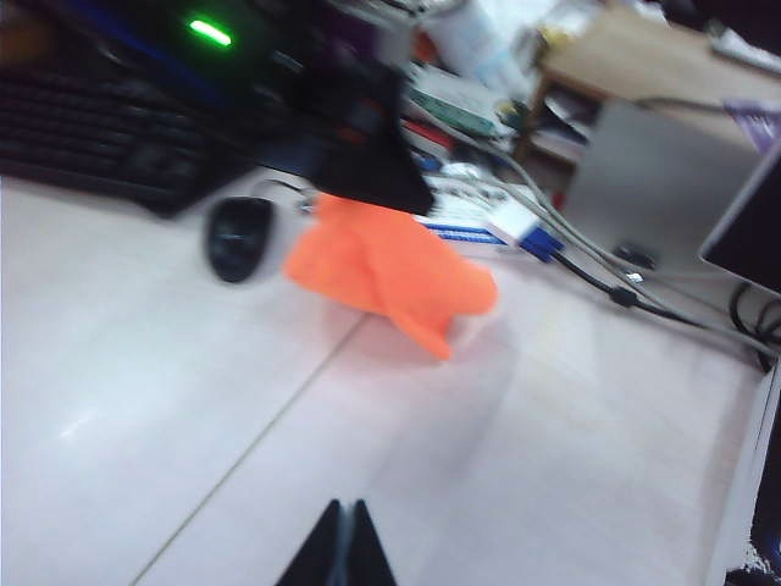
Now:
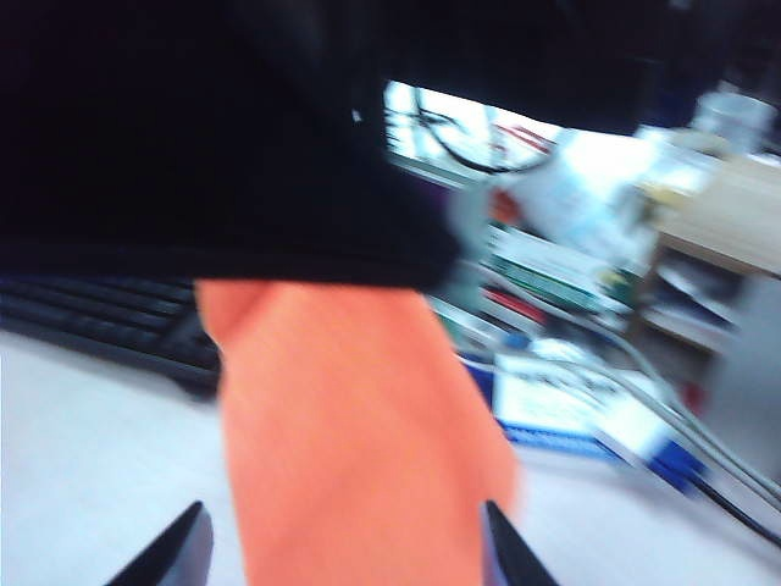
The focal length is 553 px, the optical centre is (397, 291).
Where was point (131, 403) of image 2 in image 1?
[103, 219]
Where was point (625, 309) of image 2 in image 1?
[516, 134]
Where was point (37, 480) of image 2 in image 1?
[37, 280]
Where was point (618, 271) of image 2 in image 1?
[514, 104]
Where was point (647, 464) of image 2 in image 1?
[520, 244]
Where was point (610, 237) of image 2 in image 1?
[511, 75]
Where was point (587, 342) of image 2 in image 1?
[486, 165]
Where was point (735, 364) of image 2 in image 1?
[588, 170]
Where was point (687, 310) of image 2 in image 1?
[561, 132]
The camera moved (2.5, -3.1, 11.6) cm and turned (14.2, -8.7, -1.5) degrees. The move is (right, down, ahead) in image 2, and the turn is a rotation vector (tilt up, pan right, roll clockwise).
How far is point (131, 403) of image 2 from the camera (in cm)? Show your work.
Match in image 1: (103, 219)
Lens distortion: small
Corrected for the turn = (103, 219) rotated by (-14.2, 8.7, 1.5) degrees = (204, 351)
Parallax in x = 204 - 131 = 73 px
Pixels from centre = 204 - 397 = -193 px
Depth = (focal length × move right - pixels from centre × move ahead) / parallax = (553 × 2.5 - (-193) × 11.6) / 73 = (1382.5 - (-2238.8)) / 73 = 3621.3 / 73 = 49.6 cm
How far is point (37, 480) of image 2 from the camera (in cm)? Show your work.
Match in image 1: (37, 280)
Lens distortion: small
Corrected for the turn = (37, 280) rotated by (-14.2, 8.7, 1.5) degrees = (139, 407)
Parallax in x = 139 - 37 = 102 px
Pixels from centre = 139 - 397 = -258 px
Depth = (focal length × move right - pixels from centre × move ahead) / parallax = (553 × 2.5 - (-258) × 11.6) / 102 = (1382.5 - (-2992.8)) / 102 = 4375.3 / 102 = 42.9 cm
